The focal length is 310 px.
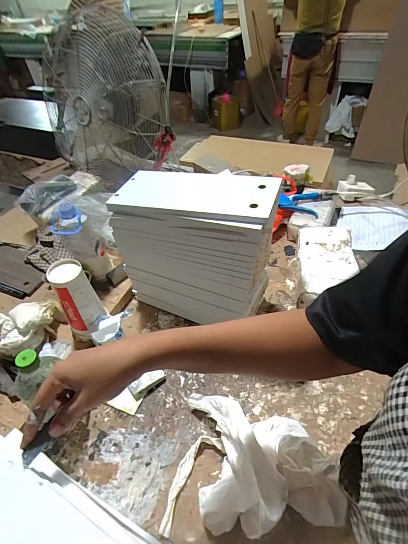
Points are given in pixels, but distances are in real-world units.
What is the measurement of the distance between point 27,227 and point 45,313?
39.4 centimetres

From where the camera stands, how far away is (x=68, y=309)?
59.2 centimetres

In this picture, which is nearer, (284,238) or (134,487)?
(134,487)

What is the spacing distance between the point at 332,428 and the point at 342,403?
0.156ft

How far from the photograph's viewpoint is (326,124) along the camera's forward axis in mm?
2526

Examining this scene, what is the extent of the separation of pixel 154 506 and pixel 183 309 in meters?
0.358

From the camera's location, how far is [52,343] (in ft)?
2.135

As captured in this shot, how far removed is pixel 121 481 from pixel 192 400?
167 millimetres

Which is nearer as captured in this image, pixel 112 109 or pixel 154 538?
pixel 154 538

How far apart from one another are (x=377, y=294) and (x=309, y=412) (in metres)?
0.326

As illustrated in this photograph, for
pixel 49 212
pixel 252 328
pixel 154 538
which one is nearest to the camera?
pixel 252 328

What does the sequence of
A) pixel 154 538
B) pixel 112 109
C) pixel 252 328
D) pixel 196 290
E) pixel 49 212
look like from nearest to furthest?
pixel 252 328 < pixel 154 538 < pixel 196 290 < pixel 49 212 < pixel 112 109

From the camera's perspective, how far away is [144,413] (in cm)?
57.8

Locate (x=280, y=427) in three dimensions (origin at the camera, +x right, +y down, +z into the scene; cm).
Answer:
(11.7, 23.9, 47.3)

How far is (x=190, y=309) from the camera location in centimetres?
68.6

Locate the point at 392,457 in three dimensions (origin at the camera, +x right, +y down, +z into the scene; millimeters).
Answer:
(162, 160, 266)

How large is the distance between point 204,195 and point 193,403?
0.396 m

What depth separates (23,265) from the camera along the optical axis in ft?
2.699

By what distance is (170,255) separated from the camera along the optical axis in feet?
1.941

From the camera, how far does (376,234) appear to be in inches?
32.15

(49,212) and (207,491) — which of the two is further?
(49,212)

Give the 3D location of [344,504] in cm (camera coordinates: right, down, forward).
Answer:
(18.6, 30.9, 41.1)

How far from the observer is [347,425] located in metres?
0.512
